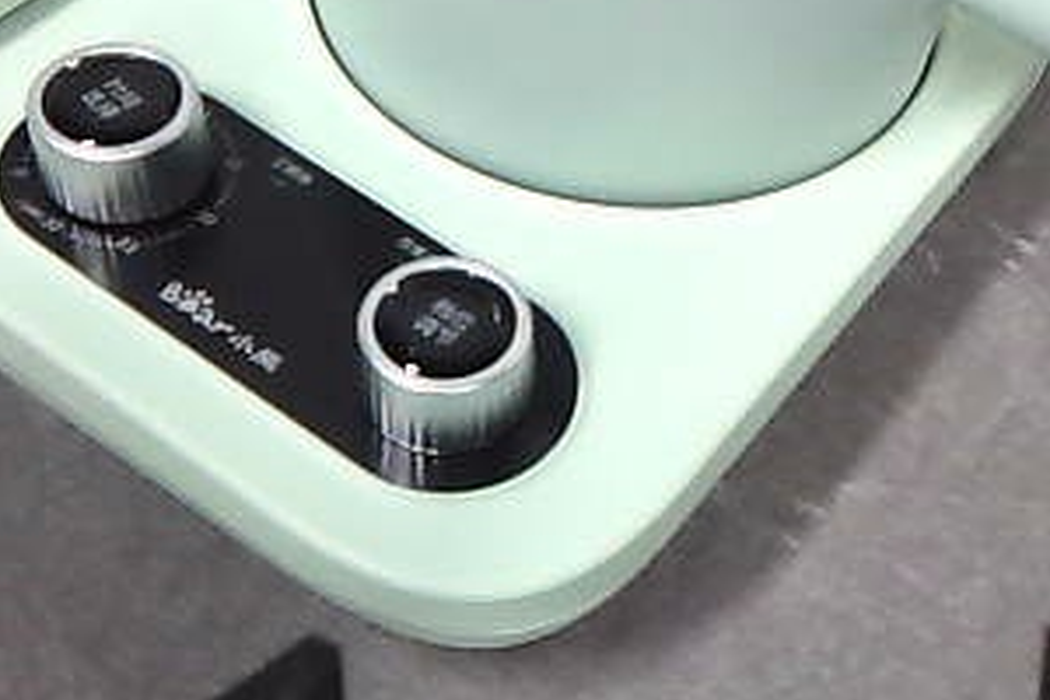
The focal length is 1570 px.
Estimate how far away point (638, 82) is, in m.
0.312
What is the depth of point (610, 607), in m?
0.345
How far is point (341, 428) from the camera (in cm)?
29.8
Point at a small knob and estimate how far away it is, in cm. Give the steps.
Position in the image: (120, 134)
Endpoints: (97, 50), (143, 222)
Apparent size = sqrt((143 - 97)^2 + (222 - 50)^2) = 178 px
True size: about 3.7 cm
Distance = focal length * true size / apparent size = 1570 * 3.7 / 178 = 32.6 cm
